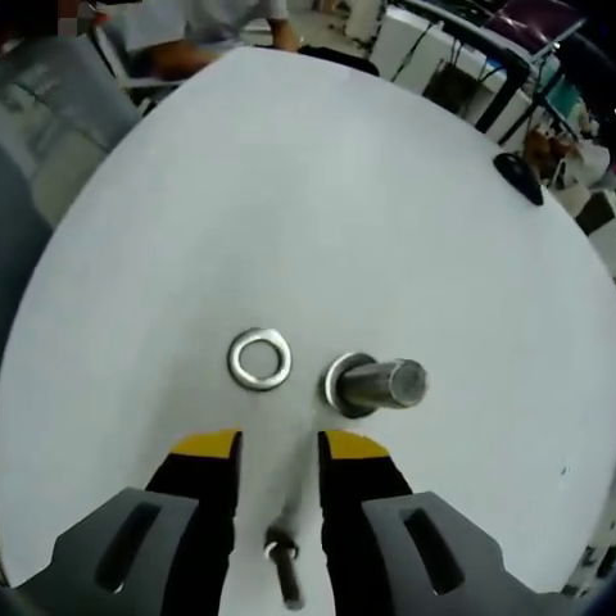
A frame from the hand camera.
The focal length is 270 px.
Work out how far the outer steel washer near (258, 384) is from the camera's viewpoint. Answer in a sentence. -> The outer steel washer near (258, 384) lies at roughly 14.2 cm from the camera.
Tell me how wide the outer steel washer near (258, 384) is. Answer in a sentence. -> The outer steel washer near (258, 384) has a width of 3.5 cm.
